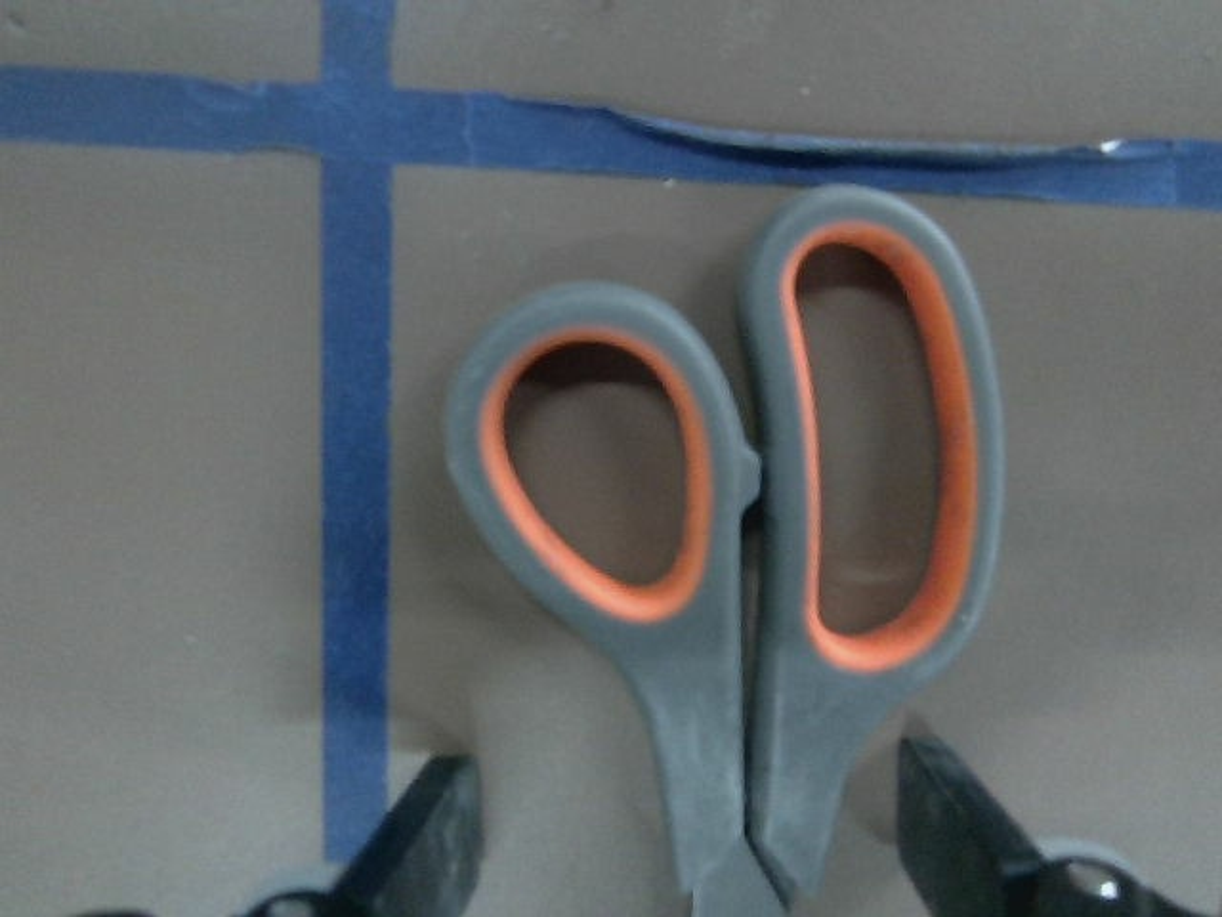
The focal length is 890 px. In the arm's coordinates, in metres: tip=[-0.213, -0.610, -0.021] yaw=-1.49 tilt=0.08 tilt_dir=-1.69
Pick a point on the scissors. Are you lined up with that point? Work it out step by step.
Scissors: pixel (749, 826)
Going straight down, the gripper lands at: (680, 780)
Gap right in the image ~ 0.008 m
Gap up in the image ~ 0.003 m
Image right, in the arm's axes = (cos(yaw), sin(yaw)) = (cos(-1.49), sin(-1.49)) = (0.081, -0.997)
Image up, in the arm's axes = (-sin(yaw), cos(yaw)) = (0.997, 0.081)
Move = gap right * image right + gap up * image up = 0.008 * (0.081, -0.997) + 0.003 * (0.997, 0.081) = (0.004, -0.008) m
Goal = tip + move = (-0.213, -0.610) + (0.004, -0.008) = (-0.209, -0.618) m
Length of the move = sqrt(0.004**2 + (-0.008)**2) = 0.009 m
Lined up (within 0.02 m)? 0.009 < 0.02, so yes
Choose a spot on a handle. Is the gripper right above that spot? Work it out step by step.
Handle: pixel (829, 682)
Going straight down, the gripper lands at: (680, 780)
Gap right in the image ~ 0.019 m
Gap up in the image ~ 0.028 m
Image right, in the arm's axes = (cos(yaw), sin(yaw)) = (cos(-1.49), sin(-1.49)) = (0.081, -0.997)
Image up, in the arm's axes = (-sin(yaw), cos(yaw)) = (0.997, 0.081)
Move = gap right * image right + gap up * image up = 0.019 * (0.081, -0.997) + 0.028 * (0.997, 0.081) = (0.029, -0.017) m
Goal = tip + move = (-0.213, -0.610) + (0.029, -0.017) = (-0.184, -0.627) m
Length of the move = sqrt(0.029**2 + (-0.017)**2) = 0.034 m
Lined up (within 0.02 m)? 0.034 >= 0.02, so no
